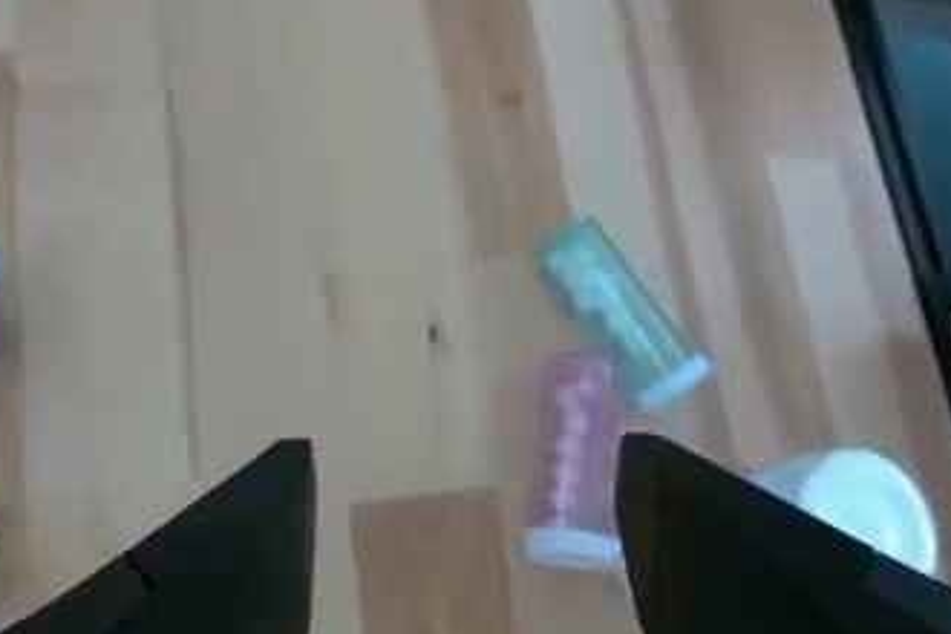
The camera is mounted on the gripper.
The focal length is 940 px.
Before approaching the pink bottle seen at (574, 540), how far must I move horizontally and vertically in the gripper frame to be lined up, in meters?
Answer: Go 0.044 meters right and 0.092 meters down.
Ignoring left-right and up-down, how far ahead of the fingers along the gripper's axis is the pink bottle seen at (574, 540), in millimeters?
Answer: 127 millimeters or so.
